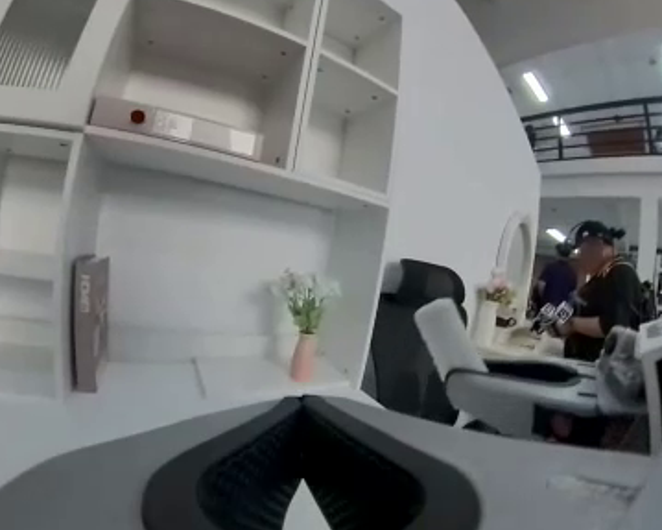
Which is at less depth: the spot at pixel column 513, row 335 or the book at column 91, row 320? book at column 91, row 320
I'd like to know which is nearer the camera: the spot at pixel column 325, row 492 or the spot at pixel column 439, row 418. spot at pixel column 325, row 492
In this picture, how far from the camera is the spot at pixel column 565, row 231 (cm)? 391.6
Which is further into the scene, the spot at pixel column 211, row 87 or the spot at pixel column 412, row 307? spot at pixel column 412, row 307
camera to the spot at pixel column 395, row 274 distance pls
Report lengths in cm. 110.1
